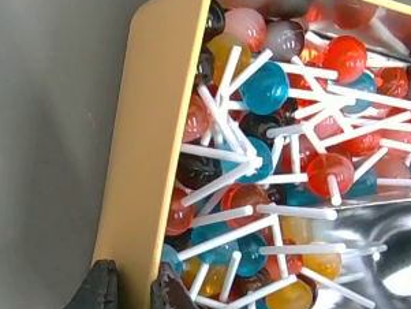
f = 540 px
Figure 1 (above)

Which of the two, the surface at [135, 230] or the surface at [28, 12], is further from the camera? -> That would be the surface at [28, 12].
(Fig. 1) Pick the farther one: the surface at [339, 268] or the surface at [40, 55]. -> The surface at [339, 268] is the more distant one.
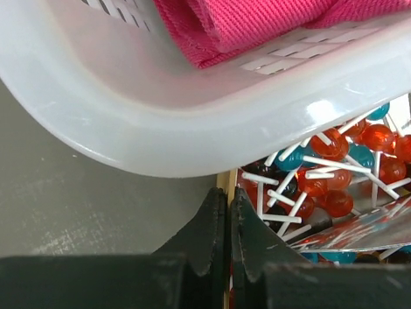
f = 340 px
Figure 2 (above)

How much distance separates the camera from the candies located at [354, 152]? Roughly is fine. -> 16 centimetres from the camera.
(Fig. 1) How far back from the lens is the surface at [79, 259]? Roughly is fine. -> About 17 centimetres from the camera.
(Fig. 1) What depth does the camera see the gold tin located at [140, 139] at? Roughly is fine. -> Depth: 15 centimetres.
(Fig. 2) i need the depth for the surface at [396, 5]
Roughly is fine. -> Roughly 8 centimetres from the viewpoint.
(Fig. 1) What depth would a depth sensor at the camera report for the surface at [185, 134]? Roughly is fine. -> I'd estimate 16 centimetres.
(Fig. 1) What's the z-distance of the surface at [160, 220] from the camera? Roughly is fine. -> Estimated at 13 centimetres.
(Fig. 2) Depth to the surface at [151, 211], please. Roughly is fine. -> Roughly 18 centimetres from the viewpoint.
